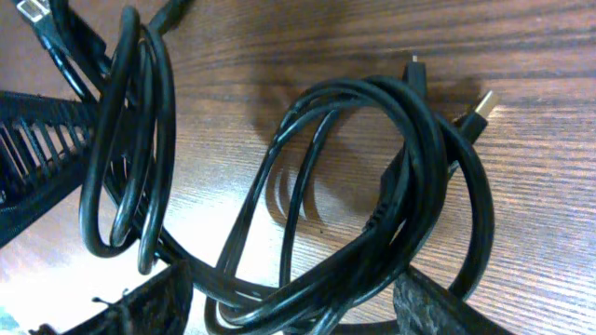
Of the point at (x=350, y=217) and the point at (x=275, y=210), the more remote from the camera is the point at (x=275, y=210).
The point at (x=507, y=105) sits 11.0 centimeters from the camera.
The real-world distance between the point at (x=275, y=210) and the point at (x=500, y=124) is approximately 11.9 centimeters.
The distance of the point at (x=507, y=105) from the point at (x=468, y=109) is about 1.3 centimeters.
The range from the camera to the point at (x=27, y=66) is 40.4 centimeters.
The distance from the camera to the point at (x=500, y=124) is 11.2 centimeters.
